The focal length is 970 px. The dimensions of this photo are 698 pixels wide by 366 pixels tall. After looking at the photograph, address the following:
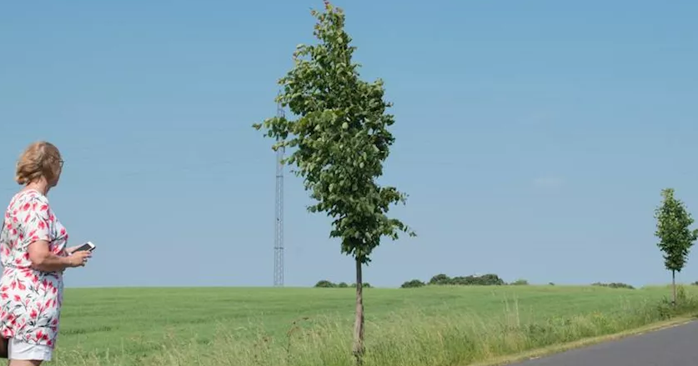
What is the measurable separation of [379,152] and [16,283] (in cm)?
975

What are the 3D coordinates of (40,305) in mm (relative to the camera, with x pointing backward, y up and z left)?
(-6692, -848, 2134)

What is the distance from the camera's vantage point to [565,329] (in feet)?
76.7

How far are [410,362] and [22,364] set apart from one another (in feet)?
30.7

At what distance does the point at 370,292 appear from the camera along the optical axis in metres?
72.1

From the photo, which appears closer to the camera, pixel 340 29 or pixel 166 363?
pixel 166 363

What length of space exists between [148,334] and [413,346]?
1437 cm

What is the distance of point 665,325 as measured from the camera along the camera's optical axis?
29.5 m

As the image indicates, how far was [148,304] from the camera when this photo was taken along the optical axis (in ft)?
162

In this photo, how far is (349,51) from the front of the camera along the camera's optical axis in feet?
52.9

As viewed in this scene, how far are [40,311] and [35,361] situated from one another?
359 millimetres

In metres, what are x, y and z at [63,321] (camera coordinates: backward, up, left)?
(-35.65, -5.10, 10.51)

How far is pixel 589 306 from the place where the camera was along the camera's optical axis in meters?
47.0

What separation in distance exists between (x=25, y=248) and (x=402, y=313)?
13.3m

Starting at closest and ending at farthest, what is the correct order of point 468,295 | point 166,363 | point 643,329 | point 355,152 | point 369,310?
point 166,363 → point 355,152 → point 643,329 → point 369,310 → point 468,295

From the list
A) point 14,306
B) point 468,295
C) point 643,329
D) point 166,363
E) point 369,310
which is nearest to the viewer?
point 14,306

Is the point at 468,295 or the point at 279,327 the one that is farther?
the point at 468,295

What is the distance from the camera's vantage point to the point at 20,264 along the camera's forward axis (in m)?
6.65

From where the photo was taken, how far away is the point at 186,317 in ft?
127

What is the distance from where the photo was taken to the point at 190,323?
35289 mm

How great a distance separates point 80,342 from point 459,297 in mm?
37928

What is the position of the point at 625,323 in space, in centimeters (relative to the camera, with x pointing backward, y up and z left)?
(-2899, -421, -825)
